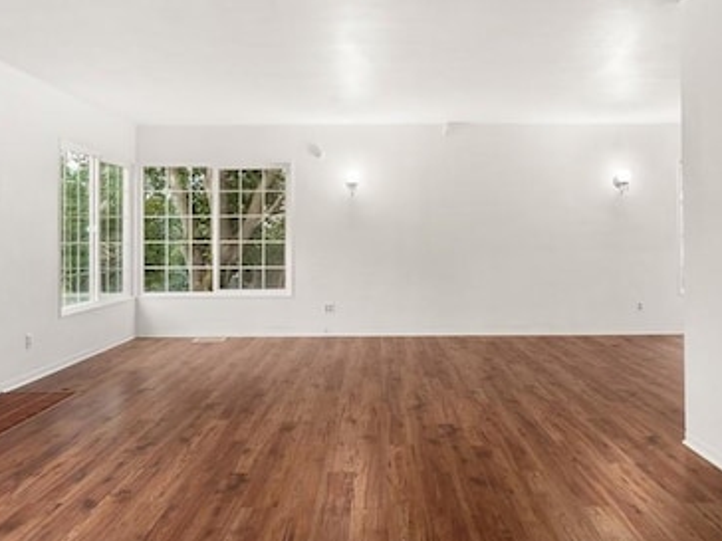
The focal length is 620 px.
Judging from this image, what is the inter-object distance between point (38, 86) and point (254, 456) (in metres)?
4.03

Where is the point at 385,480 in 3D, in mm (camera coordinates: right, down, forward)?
(134, 1076, 3283)

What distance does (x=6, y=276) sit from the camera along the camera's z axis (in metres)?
5.26

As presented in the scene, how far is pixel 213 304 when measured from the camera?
8.00m

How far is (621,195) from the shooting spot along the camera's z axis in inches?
308

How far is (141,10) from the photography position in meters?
3.80

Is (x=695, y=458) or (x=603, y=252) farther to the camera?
(x=603, y=252)

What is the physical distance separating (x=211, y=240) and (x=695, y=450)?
606cm

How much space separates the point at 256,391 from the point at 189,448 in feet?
4.71

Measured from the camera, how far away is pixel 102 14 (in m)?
3.89

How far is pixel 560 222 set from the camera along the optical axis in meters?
7.86

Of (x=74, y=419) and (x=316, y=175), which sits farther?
(x=316, y=175)

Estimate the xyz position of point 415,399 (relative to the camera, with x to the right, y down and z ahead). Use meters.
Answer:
(0.43, 1.00, 4.93)

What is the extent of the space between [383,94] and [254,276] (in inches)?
124

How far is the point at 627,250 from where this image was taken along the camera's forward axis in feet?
25.7

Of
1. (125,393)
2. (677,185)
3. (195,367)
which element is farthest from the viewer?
(677,185)

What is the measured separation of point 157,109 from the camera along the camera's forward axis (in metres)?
6.93

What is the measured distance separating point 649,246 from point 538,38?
457 centimetres

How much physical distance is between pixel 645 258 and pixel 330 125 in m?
4.38

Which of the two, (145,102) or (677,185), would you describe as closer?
(145,102)

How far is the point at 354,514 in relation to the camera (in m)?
2.90

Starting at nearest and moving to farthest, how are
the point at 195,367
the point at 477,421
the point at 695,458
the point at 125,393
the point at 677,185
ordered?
the point at 695,458, the point at 477,421, the point at 125,393, the point at 195,367, the point at 677,185

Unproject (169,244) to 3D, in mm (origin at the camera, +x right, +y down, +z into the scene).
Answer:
(-2416, -341, 8049)
